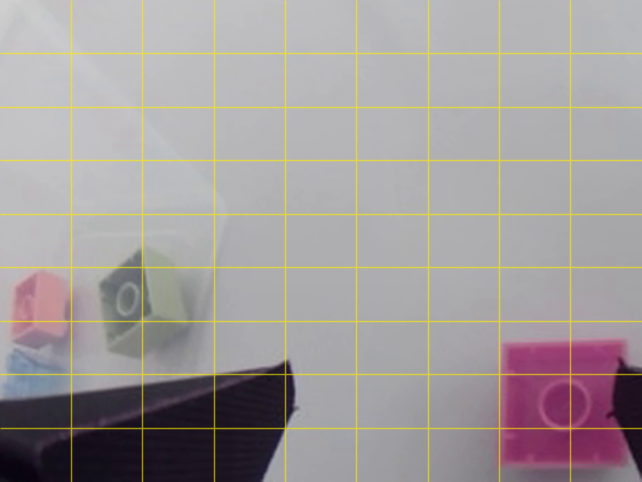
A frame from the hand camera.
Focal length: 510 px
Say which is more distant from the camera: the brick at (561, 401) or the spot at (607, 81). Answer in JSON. {"estimate": "spot at (607, 81)"}
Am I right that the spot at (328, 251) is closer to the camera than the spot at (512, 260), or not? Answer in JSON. {"estimate": false}
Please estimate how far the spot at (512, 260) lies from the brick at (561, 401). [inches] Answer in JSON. {"estimate_in": 2.0}
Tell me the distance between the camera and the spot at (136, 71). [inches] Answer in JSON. {"estimate_in": 12.0}
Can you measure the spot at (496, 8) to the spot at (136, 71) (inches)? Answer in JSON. {"estimate_in": 9.0}
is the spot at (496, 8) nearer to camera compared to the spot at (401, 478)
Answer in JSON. {"estimate": false}
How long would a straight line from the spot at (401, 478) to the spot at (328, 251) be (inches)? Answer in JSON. {"estimate_in": 3.2}
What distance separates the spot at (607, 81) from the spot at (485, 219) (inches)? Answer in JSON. {"estimate_in": 2.6}
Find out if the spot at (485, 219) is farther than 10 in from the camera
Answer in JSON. {"estimate": false}
